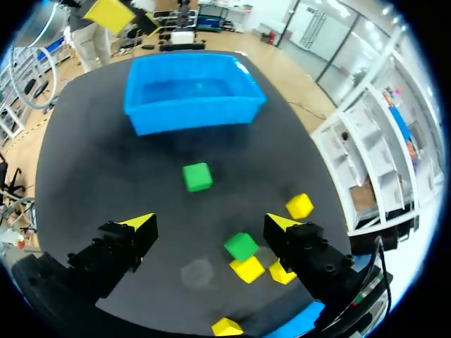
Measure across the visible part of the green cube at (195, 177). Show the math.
True span ≈ 3.5 cm
Edges: (184, 181), (210, 173)
Span in the image = √((210 − 184)² + (181 − 173)²) = 27 px
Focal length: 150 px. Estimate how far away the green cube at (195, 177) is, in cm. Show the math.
Depth = focal length × true span / span in the image = 150 × 3.5 / 27 = 19.4 cm
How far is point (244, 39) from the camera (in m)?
2.294
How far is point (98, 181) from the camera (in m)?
0.185
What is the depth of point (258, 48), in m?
2.159
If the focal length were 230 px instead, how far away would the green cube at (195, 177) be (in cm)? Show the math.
Depth = focal length × true span / span in the image = 230 × 3.5 / 27 = 29.8 cm
